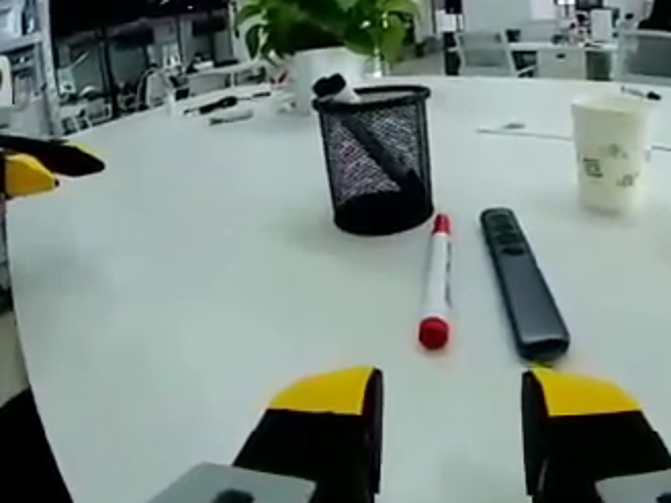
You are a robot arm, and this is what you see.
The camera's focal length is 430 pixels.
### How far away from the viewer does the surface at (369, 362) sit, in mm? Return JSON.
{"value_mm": 199}

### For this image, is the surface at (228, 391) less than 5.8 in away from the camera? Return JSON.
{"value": false}

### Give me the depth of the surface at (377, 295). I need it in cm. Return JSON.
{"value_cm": 24.8}

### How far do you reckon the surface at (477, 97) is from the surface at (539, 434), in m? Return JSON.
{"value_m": 0.839}

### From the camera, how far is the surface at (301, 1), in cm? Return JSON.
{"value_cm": 68.0}

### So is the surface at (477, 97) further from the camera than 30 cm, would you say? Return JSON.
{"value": true}

